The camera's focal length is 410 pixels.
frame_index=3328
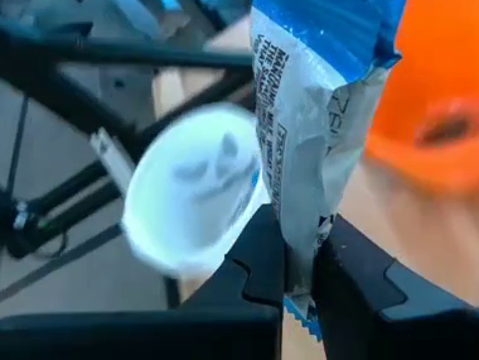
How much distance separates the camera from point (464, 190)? 31.3 cm.
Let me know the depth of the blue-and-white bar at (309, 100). The camera is 6.5 cm from the blue-and-white bar at (309, 100).
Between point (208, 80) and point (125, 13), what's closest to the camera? Should be point (208, 80).
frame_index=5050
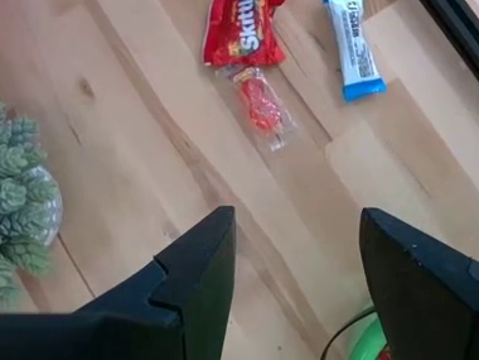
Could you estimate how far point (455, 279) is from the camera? It's about 6.6 cm away.
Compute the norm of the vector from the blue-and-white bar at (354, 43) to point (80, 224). It's about 26.6 cm.
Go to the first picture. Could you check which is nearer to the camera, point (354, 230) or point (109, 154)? Point (354, 230).
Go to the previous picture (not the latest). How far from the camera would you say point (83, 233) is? About 200.9 cm from the camera.
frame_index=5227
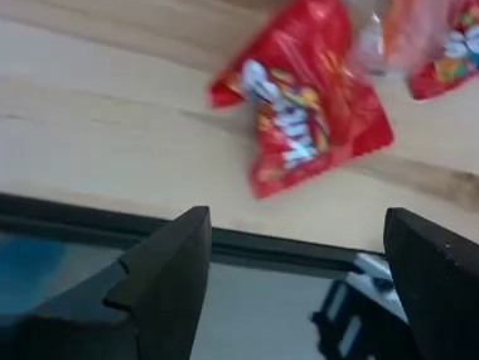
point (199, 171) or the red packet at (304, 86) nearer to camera The red packet at (304, 86) sits closer.
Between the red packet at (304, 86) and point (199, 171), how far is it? approx 6.0 cm
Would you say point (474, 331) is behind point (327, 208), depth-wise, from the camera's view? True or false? false
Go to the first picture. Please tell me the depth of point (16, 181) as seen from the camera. I'd say 251.5 cm.
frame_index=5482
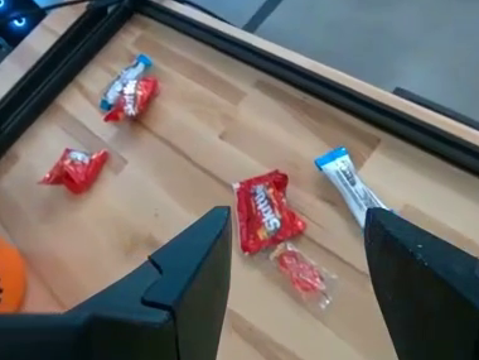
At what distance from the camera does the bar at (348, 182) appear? Somewhere near 37.6 cm.
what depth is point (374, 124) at Point (374, 124) sits about 40.7 cm away.
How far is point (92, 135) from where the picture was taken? I'd estimate 56.3 cm.
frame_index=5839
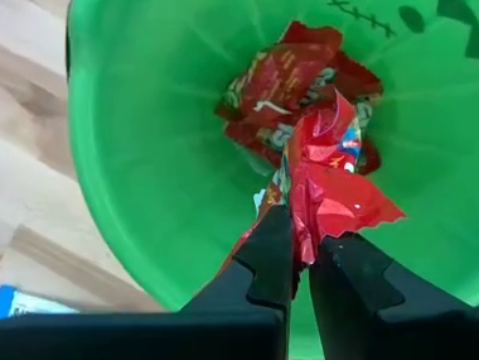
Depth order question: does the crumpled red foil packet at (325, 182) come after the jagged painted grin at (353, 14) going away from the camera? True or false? false
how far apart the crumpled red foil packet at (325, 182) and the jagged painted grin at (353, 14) Just about 14.1 cm.
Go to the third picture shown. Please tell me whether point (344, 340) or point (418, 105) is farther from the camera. Point (344, 340), I'd say.
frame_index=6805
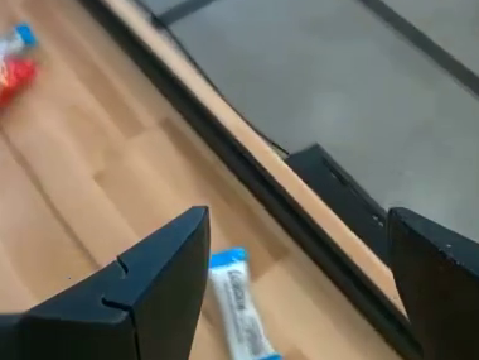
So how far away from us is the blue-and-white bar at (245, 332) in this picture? It's about 30.0 cm away.
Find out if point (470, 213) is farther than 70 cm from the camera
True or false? true
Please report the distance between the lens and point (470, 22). Somewhere near 154.8 cm.
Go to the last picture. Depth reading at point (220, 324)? Close to 31.7 cm.
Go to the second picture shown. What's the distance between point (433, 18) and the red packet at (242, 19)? roughly 15.7 cm
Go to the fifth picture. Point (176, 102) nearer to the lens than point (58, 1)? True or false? true
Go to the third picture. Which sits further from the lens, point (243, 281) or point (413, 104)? Point (243, 281) is deeper.
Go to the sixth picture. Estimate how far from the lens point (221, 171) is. It's 37.0 cm away.
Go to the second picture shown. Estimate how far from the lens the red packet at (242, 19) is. It's roughly 32.2 cm from the lens.
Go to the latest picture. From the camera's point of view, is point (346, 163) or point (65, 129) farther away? Looks like point (346, 163).
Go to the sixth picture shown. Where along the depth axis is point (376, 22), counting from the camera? 155.1 cm, roughly.
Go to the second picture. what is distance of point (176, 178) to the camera Approximately 34.1 cm.
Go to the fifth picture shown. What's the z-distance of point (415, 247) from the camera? It's about 16.9 cm away.
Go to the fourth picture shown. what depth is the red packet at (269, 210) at 39.4 cm or so.
